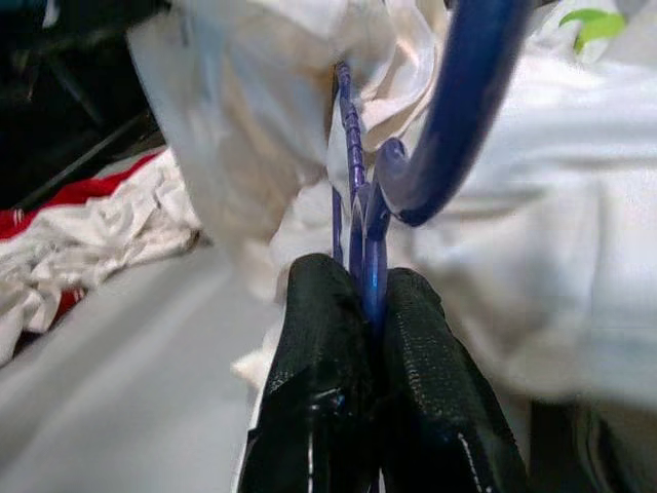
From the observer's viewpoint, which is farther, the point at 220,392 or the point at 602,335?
the point at 220,392

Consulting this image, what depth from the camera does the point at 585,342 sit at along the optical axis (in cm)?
7.8

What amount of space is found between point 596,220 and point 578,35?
369mm

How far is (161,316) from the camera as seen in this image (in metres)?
0.38

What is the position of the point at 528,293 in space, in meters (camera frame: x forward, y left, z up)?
(0.090, -0.043, -0.010)

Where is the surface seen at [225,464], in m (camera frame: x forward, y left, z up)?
(0.223, 0.058, -0.118)

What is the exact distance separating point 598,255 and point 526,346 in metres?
0.03

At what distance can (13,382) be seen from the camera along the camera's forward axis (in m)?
0.41

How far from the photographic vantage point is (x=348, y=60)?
16.2 centimetres

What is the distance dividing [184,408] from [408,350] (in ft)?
0.82

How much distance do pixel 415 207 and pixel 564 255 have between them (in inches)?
1.93

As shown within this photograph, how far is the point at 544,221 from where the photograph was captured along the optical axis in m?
0.09

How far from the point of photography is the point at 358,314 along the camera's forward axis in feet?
0.23

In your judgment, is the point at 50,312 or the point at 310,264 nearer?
the point at 310,264

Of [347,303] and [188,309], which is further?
[188,309]

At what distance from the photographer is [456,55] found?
4.5 cm

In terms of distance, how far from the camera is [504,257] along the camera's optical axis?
0.10 metres
